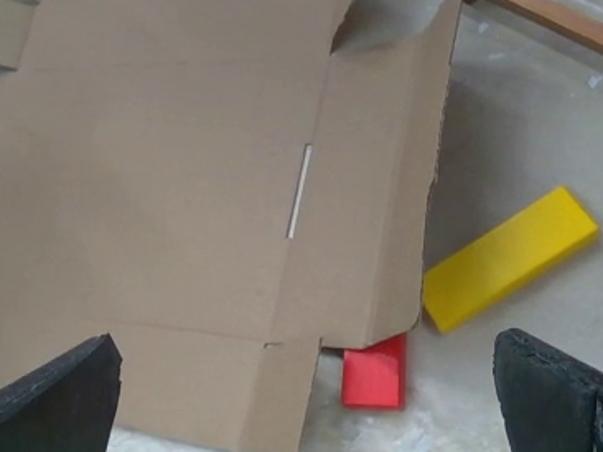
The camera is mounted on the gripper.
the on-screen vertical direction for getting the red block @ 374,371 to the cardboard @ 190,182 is up
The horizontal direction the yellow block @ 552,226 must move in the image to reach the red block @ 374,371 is left.
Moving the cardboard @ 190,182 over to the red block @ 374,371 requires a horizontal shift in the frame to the right.
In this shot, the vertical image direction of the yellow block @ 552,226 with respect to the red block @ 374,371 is up.
